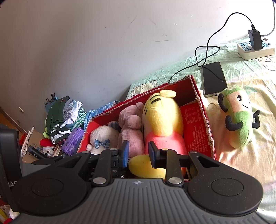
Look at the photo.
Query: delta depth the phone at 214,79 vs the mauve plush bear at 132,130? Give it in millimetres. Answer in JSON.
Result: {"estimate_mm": 127}
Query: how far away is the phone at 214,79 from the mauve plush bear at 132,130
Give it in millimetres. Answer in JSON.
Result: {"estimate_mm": 309}
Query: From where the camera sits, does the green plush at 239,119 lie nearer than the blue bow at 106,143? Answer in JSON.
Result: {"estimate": true}
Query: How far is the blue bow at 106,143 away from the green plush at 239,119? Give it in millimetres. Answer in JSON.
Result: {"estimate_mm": 288}
